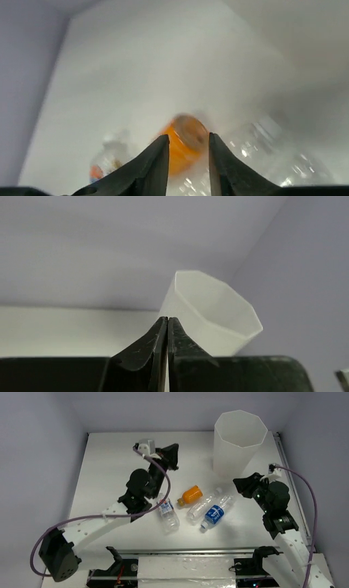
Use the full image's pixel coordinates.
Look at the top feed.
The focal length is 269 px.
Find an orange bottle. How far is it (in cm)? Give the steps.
Pixel: (183, 143)
Opposite edges: (180, 115), (191, 166)
Apparent size = sqrt((191 - 180)^2 + (166 - 115)^2) = 52 px
Actual size: about 6.9 cm
Distance = focal length * actual size / apparent size = 269 * 6.9 / 52 = 35.7 cm
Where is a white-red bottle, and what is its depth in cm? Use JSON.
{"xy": [105, 160], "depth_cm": 43.1}
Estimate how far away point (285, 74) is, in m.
0.361
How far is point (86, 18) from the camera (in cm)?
85.3
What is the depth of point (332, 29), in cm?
23.8
